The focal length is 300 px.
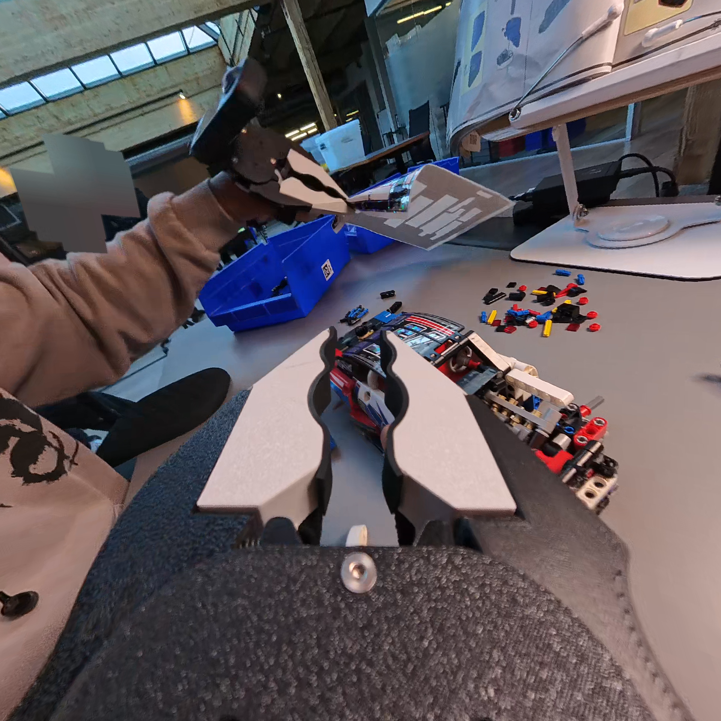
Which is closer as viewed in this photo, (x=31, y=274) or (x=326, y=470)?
(x=326, y=470)

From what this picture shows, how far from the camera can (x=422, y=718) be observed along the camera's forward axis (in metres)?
0.037

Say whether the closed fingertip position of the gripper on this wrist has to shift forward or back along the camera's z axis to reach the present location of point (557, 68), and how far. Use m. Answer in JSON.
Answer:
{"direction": "forward", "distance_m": 0.130}

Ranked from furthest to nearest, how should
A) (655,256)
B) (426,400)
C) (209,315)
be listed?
(209,315) > (655,256) > (426,400)

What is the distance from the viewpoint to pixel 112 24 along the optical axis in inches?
140.42

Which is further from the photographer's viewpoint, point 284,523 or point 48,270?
point 48,270

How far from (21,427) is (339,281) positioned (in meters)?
0.491

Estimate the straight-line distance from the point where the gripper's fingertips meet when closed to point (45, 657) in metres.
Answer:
0.270

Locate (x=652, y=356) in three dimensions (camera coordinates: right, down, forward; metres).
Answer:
(0.217, -0.003, 0.224)

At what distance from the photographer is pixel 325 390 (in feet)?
0.342

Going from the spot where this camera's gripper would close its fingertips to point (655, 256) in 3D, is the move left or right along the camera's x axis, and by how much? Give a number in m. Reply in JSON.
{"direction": "right", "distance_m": 0.301}

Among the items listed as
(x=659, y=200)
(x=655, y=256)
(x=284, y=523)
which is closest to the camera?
(x=284, y=523)

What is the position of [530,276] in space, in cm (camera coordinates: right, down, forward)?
(20.8, -10.3, 37.2)

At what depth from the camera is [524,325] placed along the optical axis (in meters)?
0.306

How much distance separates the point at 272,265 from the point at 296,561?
0.773 metres

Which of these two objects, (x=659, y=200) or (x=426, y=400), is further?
(x=659, y=200)

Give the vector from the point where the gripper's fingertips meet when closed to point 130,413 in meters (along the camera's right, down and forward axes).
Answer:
(-0.331, 0.091, 0.283)

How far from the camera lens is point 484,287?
394 mm

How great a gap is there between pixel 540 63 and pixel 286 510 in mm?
436

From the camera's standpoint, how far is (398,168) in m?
3.351

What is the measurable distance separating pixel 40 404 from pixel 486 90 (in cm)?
62.3

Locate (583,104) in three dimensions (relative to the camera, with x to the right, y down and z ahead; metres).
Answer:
(0.211, -0.242, 0.286)

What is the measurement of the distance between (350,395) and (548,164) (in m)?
4.395

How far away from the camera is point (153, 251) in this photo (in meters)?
0.370

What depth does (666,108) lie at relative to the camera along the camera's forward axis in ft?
10.410

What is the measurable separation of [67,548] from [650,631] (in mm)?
363

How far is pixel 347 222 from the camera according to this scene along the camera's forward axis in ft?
1.430
